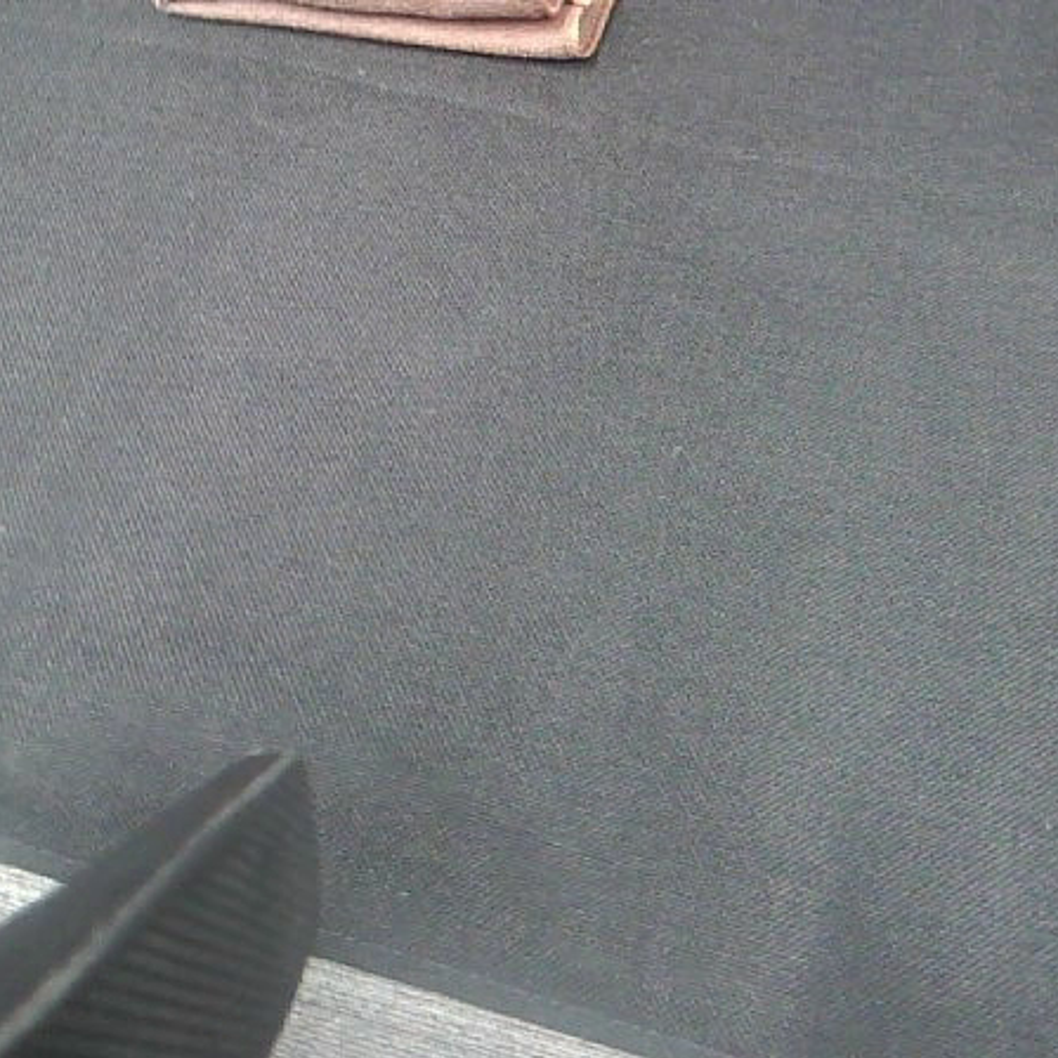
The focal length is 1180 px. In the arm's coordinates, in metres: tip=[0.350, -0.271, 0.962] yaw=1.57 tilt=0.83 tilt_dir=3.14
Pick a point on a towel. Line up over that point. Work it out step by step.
Towel: pixel (513, 36)
Where the gripper would land: (673, 1007)
Gap right in the image ≈ -0.058 m
Gap up in the image ≈ 0.322 m
Image right, in the arm's axes = (cos(yaw), sin(yaw)) = (cos(1.57), sin(1.57)) = (0.001, 1.000)
Image up, in the arm's axes = (-sin(yaw), cos(yaw)) = (-1.000, 0.001)
Move = gap right × image right + gap up × image up = -0.058 × (0.001, 1.000) + 0.322 × (-1.000, 0.001) = (-0.322, -0.058) m
New position = tip + move = (0.350, -0.271) + (-0.322, -0.058) = (0.028, -0.329) m
Length of the move = √((-0.322)² + (-0.058)²) = 0.327 m
Lined up to begin with (within 0.02 m)? 0.327 ≥ 0.02, so no
